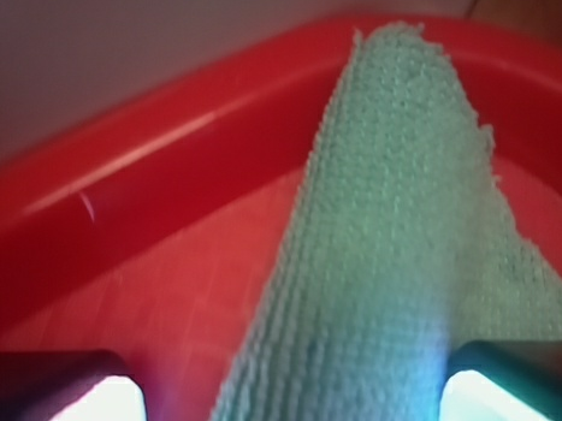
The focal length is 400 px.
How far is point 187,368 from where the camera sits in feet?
0.221

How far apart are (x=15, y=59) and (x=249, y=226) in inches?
1.79

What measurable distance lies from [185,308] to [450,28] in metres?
0.073

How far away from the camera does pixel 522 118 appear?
78mm

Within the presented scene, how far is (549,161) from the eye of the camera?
0.260 ft

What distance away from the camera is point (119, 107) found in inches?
2.66

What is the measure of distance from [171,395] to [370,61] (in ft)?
0.228

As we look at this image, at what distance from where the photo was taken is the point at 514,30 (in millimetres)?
86

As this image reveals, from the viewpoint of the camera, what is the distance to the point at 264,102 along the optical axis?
0.070m

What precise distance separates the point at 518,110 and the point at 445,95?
0.015 meters

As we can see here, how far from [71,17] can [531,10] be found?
0.287 ft

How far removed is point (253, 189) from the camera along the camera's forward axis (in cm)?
7.8

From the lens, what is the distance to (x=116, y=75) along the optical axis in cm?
6.4

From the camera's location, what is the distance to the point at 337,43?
0.243ft

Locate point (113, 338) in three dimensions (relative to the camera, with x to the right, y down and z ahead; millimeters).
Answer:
(-30, 23, 69)

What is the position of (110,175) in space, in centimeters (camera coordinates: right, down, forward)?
(-2.7, -0.6, 6.3)

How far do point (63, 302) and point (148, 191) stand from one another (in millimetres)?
27

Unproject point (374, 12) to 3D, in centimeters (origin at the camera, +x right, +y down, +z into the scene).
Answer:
(1.9, -4.0, 8.0)
